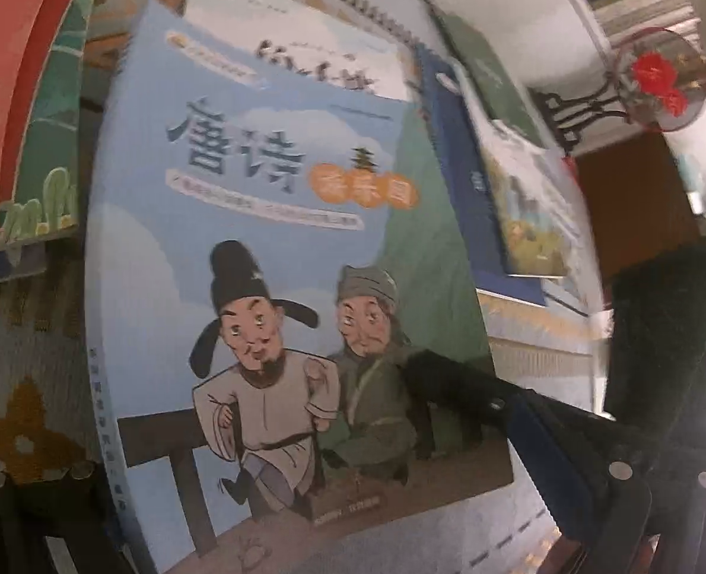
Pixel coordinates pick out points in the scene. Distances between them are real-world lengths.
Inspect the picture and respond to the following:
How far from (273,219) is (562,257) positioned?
421mm

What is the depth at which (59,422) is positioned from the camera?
8.0cm

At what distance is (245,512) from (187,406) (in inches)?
1.67

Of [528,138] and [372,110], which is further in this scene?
[528,138]

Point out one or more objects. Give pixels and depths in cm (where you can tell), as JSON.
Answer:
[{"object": "white book", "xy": [296, 26], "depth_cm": 17.3}, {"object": "patterned worktop", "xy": [23, 342]}]

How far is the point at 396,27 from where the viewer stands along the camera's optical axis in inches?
10.47

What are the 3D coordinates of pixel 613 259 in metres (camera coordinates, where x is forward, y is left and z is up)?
(0.594, -0.519, 0.055)

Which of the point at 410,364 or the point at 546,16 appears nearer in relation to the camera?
the point at 410,364

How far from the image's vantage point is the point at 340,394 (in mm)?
128

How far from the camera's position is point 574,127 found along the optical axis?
1.835ft

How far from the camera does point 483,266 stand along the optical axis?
0.253 metres

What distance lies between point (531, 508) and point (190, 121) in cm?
37.9

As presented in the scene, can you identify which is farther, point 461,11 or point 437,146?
point 461,11

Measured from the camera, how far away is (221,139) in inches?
4.84

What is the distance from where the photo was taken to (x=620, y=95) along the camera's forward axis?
0.458 m

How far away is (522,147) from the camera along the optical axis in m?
0.379

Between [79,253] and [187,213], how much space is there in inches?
1.58

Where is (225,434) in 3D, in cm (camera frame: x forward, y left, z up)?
(10.1, 3.9, -4.5)
